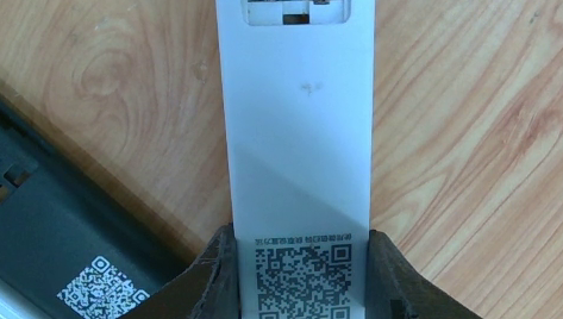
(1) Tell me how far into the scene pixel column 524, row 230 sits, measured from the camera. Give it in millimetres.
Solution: Its depth is about 152 mm.
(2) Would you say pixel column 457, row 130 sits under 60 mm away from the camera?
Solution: no
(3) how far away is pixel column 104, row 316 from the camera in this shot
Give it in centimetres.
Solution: Its depth is about 14.6 cm.
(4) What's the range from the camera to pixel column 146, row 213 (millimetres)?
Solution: 153 mm from the camera.
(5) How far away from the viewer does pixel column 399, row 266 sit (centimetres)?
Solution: 11.2 cm or so.
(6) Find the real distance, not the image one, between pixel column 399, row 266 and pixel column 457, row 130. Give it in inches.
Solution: roughly 2.0 in
